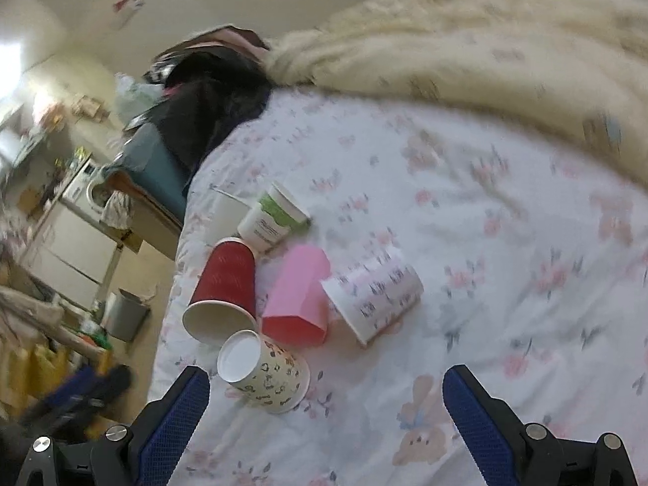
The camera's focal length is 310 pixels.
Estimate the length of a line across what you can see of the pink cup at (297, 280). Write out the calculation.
Physical span ≈ 10.9 cm
Endpoints: (291, 346), (301, 245)
Apparent span = √((301 - 291)² + (346 - 245)²) = 101 px
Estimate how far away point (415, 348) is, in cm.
26.2
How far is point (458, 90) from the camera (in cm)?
34.8
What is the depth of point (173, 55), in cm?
94.7
